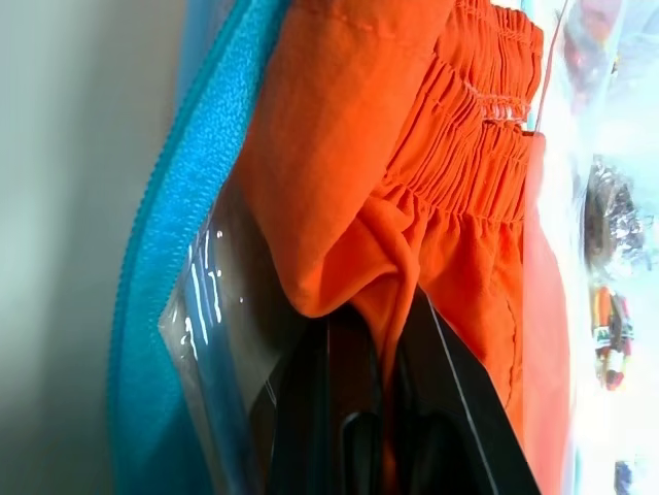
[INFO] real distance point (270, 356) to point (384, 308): 3 cm
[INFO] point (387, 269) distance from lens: 7 cm
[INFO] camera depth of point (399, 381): 6 cm
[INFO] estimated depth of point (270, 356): 8 cm
